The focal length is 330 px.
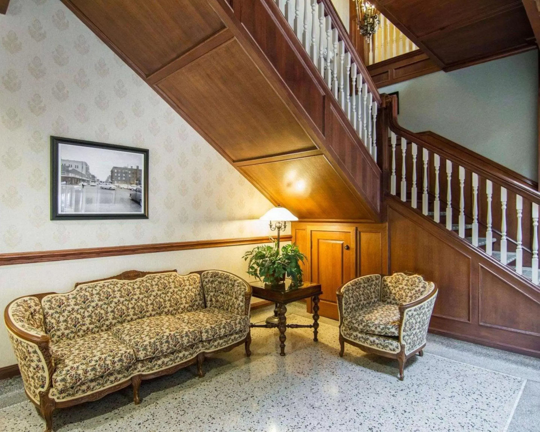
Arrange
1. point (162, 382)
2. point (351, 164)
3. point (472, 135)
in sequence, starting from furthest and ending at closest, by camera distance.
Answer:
point (472, 135) → point (351, 164) → point (162, 382)

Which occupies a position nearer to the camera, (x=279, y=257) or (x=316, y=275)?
(x=279, y=257)

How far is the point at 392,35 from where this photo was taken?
5.12 metres

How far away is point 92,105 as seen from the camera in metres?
3.05

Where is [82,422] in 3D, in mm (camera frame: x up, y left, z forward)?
(-1375, 1250, 2186)

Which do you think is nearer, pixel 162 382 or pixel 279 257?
pixel 162 382

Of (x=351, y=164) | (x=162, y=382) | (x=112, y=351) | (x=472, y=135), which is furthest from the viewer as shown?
(x=472, y=135)

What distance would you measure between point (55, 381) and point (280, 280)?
2.06 meters

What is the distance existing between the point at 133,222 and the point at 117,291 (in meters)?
0.70

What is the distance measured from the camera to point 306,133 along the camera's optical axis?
3008 mm

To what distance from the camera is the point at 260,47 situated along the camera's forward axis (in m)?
2.53

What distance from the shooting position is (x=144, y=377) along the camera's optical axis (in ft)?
8.05

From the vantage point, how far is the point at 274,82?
2.66 m

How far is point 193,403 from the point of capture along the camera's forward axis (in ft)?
7.88

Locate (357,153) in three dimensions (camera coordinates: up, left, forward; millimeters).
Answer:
(657, -920, 3457)

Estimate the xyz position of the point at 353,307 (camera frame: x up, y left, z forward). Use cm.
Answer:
(-90, -82, 322)

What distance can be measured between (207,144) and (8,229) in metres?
2.10

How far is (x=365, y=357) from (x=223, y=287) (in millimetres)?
1537

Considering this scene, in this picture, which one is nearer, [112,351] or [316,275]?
[112,351]

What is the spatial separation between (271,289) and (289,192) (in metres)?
1.35

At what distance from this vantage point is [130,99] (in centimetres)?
329

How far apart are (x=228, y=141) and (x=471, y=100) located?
10.7 feet

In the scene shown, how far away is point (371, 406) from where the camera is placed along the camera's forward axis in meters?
2.33
